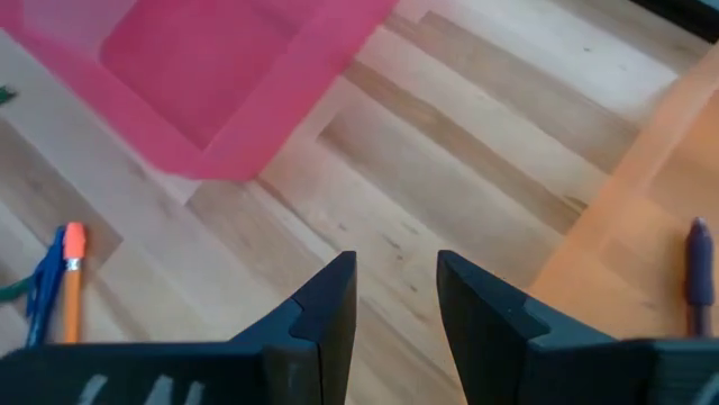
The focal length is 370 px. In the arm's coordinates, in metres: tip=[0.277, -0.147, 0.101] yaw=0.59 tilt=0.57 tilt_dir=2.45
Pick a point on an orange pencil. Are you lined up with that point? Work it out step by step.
Orange pencil: at (73, 243)
Going straight down, the gripper lands at: (418, 269)
Gap right in the picture ≈ -0.232 m
Gap up in the picture ≈ 0.016 m
Picture right, in the arm's axes = (cos(yaw), sin(yaw)) = (cos(0.59), sin(0.59)) = (0.831, 0.556)
Picture up, in the arm's axes = (-sin(yaw), cos(yaw)) = (-0.556, 0.831)
Move = gap right × picture right + gap up × picture up = -0.232 × (0.831, 0.556) + 0.016 × (-0.556, 0.831) = (-0.202, -0.116) m
Goal = tip + move = (0.277, -0.147) + (-0.202, -0.116) = (0.075, -0.263) m
Distance to move = √((-0.202)² + (-0.116)²) = 0.233 m
Lined up (within 0.02 m)? 0.233 ≥ 0.02, so no
